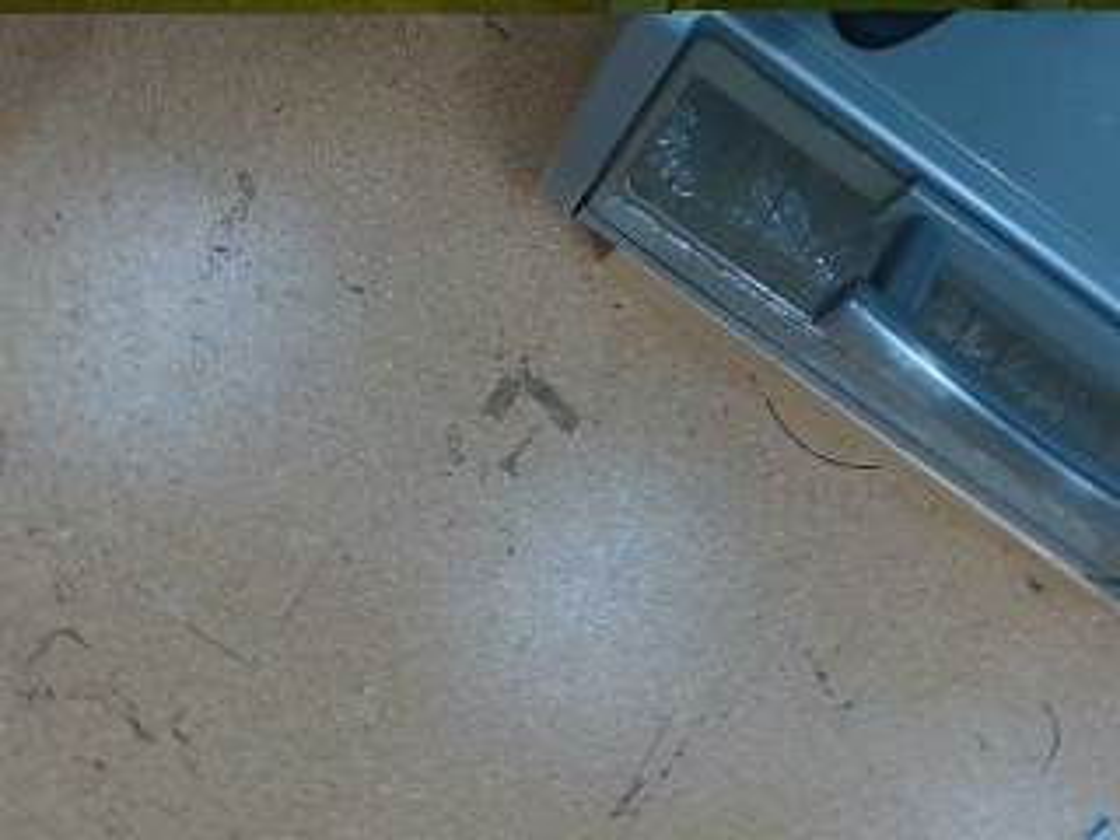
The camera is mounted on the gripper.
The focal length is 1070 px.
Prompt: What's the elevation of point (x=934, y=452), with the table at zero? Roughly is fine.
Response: 0.08 m

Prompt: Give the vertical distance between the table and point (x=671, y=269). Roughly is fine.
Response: 0.08 m

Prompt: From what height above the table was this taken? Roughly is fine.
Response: 0.54 m

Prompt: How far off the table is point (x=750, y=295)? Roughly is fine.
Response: 0.08 m

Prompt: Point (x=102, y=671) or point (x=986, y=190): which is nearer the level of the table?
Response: Point (x=102, y=671)

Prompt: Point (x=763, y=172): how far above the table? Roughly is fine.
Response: 0.08 m

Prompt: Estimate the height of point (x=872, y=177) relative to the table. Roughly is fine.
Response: 0.23 m

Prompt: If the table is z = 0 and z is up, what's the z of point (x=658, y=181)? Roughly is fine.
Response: 0.09 m

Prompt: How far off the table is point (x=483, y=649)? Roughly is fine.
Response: 0.00 m

